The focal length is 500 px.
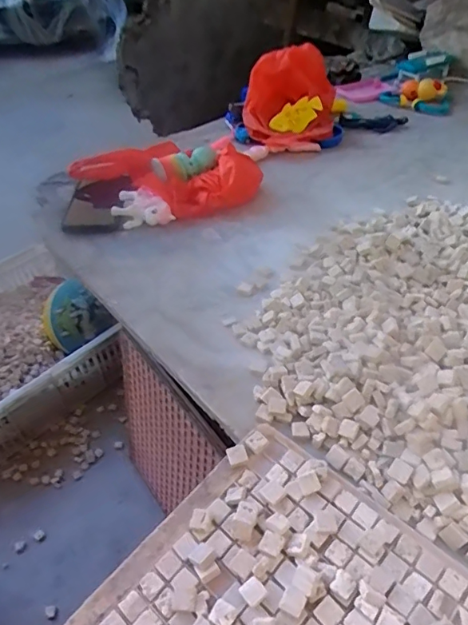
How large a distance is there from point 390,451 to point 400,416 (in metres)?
0.031

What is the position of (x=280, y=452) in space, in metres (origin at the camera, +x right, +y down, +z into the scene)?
(0.040, 0.121, 0.430)

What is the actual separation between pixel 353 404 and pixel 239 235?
322mm

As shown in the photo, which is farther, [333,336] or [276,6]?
[276,6]

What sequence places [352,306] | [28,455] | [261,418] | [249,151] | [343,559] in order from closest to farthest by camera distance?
[343,559]
[261,418]
[352,306]
[249,151]
[28,455]

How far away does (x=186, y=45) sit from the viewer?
1.323 metres

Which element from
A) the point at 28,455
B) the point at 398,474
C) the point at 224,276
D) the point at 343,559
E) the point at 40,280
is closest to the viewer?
the point at 343,559

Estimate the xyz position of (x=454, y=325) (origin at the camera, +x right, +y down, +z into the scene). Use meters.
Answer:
(0.225, 0.013, 0.509)

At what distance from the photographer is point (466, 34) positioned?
1.020 meters

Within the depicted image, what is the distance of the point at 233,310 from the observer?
0.570 metres

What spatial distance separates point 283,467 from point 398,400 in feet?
0.382

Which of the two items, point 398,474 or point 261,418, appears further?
point 261,418

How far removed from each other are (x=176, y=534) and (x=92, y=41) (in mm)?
1709

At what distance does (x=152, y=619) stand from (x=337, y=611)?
0.128 metres

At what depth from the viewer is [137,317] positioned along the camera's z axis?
23.00 inches

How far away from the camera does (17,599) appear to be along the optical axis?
82.2 centimetres

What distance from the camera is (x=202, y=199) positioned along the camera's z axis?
0.696 metres

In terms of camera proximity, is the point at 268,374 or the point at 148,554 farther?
the point at 268,374

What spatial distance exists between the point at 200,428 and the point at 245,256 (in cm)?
23.4

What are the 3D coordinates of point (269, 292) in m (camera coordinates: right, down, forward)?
(0.041, -0.023, 0.581)

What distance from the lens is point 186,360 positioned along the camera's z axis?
52.4 centimetres

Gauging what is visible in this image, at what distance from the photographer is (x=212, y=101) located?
163.1 cm

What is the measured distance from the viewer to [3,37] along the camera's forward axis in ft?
4.638
